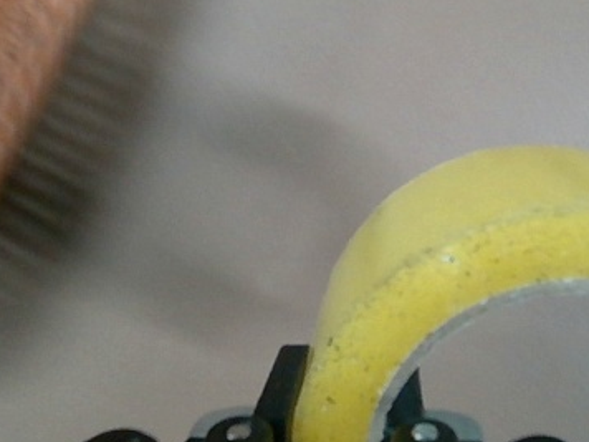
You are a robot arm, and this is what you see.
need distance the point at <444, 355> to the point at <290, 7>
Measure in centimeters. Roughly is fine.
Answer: Straight-line distance, the point at <444, 355> to the point at <290, 7>: 19 cm.
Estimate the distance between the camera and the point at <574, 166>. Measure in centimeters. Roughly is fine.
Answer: From the lens, the point at <574, 166> is about 13 cm away.
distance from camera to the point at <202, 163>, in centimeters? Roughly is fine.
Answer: From the viewpoint of this photo, the point at <202, 163> is 32 cm away.
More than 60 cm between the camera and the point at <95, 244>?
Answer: no
